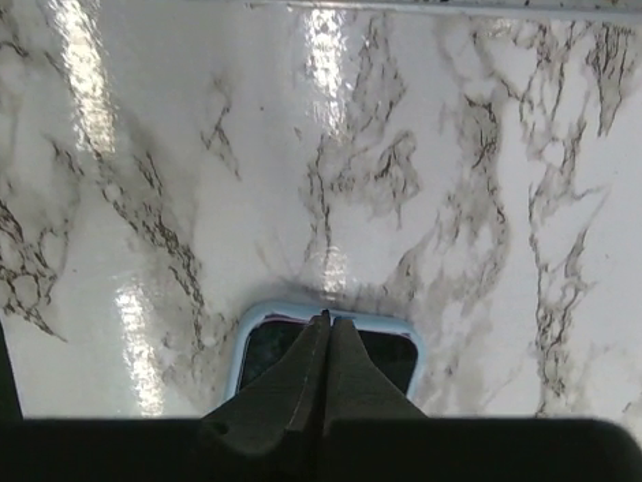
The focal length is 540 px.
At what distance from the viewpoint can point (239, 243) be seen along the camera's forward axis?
200mm

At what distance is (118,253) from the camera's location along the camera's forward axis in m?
0.195

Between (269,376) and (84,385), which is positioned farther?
(84,385)

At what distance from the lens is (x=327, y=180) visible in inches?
7.76

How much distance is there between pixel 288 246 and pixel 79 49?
9.3 centimetres

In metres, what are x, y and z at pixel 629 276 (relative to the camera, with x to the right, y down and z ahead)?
(0.138, 0.016, 0.229)

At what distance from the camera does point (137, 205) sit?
19.1 centimetres

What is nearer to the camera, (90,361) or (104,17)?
(104,17)

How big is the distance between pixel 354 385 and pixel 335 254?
116mm

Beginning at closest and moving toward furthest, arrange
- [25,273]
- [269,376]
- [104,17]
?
[269,376] < [104,17] < [25,273]

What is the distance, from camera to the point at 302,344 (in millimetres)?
119

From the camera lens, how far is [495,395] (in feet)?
0.788

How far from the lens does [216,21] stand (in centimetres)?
17.5

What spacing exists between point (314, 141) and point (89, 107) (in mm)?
74

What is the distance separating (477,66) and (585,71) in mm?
44

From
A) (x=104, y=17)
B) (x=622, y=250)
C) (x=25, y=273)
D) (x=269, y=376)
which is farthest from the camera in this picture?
(x=622, y=250)

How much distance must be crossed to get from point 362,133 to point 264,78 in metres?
0.039

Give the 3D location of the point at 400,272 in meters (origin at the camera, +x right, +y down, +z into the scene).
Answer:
(0.032, 0.013, 0.213)

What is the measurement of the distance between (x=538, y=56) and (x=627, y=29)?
0.037 m

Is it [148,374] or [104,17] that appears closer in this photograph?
[104,17]

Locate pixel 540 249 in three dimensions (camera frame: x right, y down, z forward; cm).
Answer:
(9.2, 0.3, 21.8)

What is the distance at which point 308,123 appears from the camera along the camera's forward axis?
0.622 ft

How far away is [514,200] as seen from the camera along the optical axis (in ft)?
0.687
